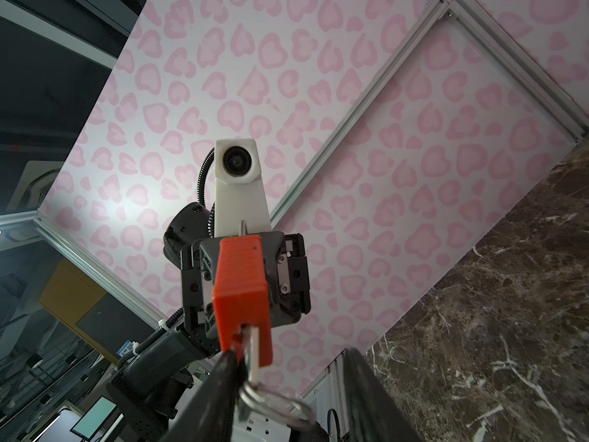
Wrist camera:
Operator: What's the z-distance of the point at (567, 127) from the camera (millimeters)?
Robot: Approximately 549 mm
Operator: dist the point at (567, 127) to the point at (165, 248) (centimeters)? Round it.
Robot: Approximately 82 cm
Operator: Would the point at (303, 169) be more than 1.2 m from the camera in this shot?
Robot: No
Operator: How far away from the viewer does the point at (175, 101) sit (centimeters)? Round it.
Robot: Approximately 63 cm
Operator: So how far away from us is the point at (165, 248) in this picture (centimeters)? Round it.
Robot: Approximately 28 cm
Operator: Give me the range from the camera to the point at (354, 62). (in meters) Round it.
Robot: Approximately 0.58 m
